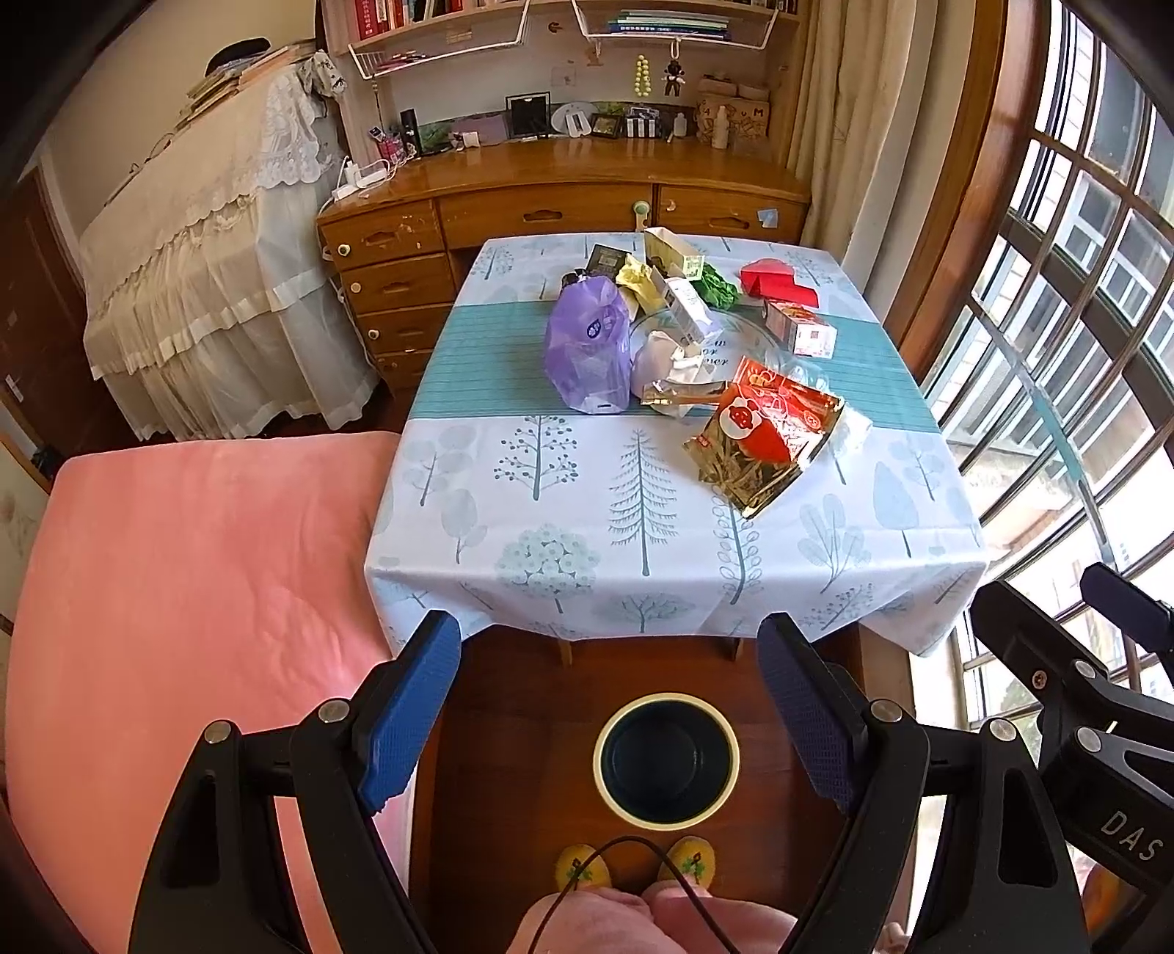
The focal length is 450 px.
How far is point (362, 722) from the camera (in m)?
0.071
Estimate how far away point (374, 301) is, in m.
1.070
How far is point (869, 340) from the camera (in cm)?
49.6
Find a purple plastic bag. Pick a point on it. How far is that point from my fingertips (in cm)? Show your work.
Where the fingertips would meet: pixel (604, 620), depth ≈ 13.1 cm
Purple plastic bag: pixel (585, 352), depth ≈ 39.9 cm
Ahead = object depth - fingertip depth = 39.9 - 13.1 = 26.8 cm
Right of the fingertips ≈ -1.8 cm
Down from the fingertips ≈ -17.1 cm
Straight-line distance = √(ahead² + right² + down²) = √(26.8² + (-1.8)² + (-17.1)²) = 31.8 cm
